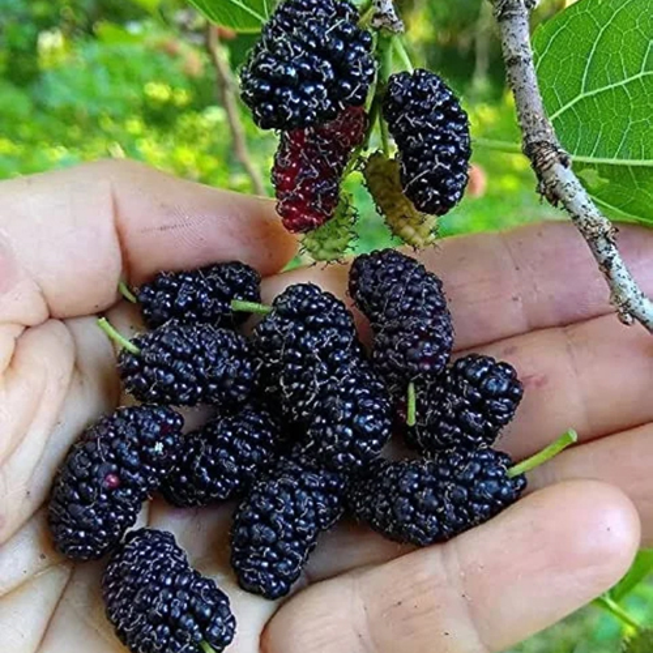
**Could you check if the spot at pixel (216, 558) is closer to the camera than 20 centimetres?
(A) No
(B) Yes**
A

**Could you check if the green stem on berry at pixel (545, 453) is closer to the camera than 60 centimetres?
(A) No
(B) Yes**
B

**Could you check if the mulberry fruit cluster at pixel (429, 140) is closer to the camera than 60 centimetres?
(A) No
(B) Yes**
B

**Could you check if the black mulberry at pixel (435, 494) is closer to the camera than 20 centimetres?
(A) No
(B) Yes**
A

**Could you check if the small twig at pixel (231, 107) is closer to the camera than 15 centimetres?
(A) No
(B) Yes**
A

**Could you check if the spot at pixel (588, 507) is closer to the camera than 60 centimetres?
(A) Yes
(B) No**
A

